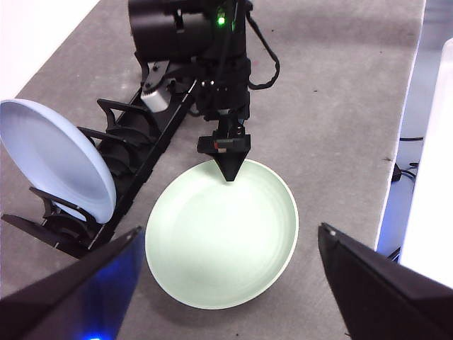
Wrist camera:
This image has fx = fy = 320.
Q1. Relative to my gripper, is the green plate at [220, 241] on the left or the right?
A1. left

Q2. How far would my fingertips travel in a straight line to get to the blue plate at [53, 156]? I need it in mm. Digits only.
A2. 414

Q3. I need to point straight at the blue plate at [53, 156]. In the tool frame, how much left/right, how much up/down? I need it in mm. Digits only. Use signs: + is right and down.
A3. (-253, 70)

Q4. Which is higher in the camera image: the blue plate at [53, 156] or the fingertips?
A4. the blue plate at [53, 156]

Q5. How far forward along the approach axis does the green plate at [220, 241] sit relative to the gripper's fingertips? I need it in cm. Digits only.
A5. 25

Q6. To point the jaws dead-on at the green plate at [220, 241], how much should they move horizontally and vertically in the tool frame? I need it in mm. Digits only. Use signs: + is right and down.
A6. (-15, 163)

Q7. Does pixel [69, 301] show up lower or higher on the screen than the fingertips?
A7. lower

